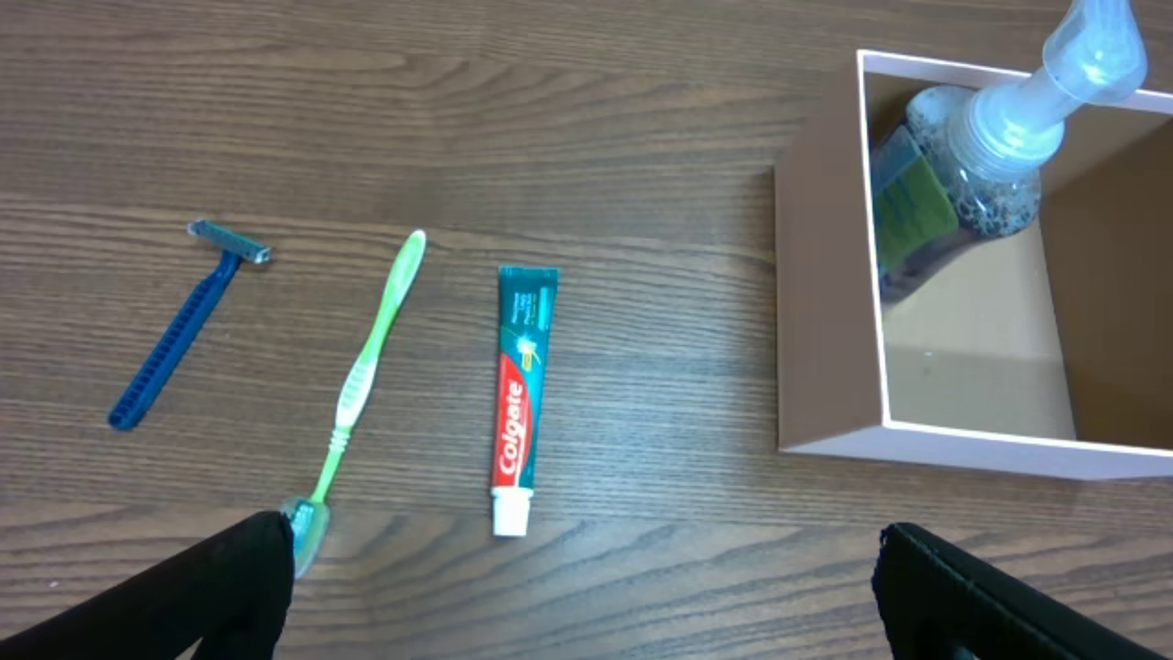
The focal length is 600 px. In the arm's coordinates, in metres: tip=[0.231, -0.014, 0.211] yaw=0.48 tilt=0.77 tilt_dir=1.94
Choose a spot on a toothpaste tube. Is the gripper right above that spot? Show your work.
Toothpaste tube: pixel (526, 283)
Going straight down, the gripper lands at: (536, 528)
Gap right in the picture ~ -0.011 m
Gap up in the picture ~ 0.131 m
Picture right, in the arm's axes = (cos(yaw), sin(yaw)) = (cos(0.48), sin(0.48)) = (0.887, 0.462)
Picture up, in the arm's axes = (-sin(yaw), cos(yaw)) = (-0.462, 0.887)
Move = gap right * picture right + gap up * picture up = -0.011 * (0.887, 0.462) + 0.131 * (-0.462, 0.887) = (-0.070, 0.111) m
Target = tip + move = (0.231, -0.014) + (-0.070, 0.111) = (0.161, 0.097) m
Distance to move = sqrt((-0.070)**2 + 0.111**2) = 0.131 m
Lined up (within 0.02 m)? 0.131 >= 0.02, so no
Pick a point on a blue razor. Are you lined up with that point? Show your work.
Blue razor: pixel (242, 250)
Going straight down, the gripper lands at: (536, 528)
Gap right in the picture ~ -0.165 m
Gap up in the picture ~ 0.141 m
Picture right, in the arm's axes = (cos(yaw), sin(yaw)) = (cos(0.48), sin(0.48)) = (0.887, 0.462)
Picture up, in the arm's axes = (-sin(yaw), cos(yaw)) = (-0.462, 0.887)
Move = gap right * picture right + gap up * picture up = -0.165 * (0.887, 0.462) + 0.141 * (-0.462, 0.887) = (-0.211, 0.049) m
Target = tip + move = (0.231, -0.014) + (-0.211, 0.049) = (0.020, 0.035) m
Distance to move = sqrt((-0.211)**2 + 0.049**2) = 0.217 m
Lined up (within 0.02 m)? 0.217 >= 0.02, so no
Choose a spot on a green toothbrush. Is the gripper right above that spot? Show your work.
Green toothbrush: pixel (306, 512)
Going straight down, the gripper lands at: (536, 528)
Gap right in the picture ~ -0.113 m
Gap up in the picture ~ 0.006 m
Picture right, in the arm's axes = (cos(yaw), sin(yaw)) = (cos(0.48), sin(0.48)) = (0.887, 0.462)
Picture up, in the arm's axes = (-sin(yaw), cos(yaw)) = (-0.462, 0.887)
Move = gap right * picture right + gap up * picture up = -0.113 * (0.887, 0.462) + 0.006 * (-0.462, 0.887) = (-0.103, -0.047) m
Target = tip + move = (0.231, -0.014) + (-0.103, -0.047) = (0.128, -0.061) m
Distance to move = sqrt((-0.103)**2 + (-0.047)**2) = 0.113 m
Lined up (within 0.02 m)? 0.113 >= 0.02, so no
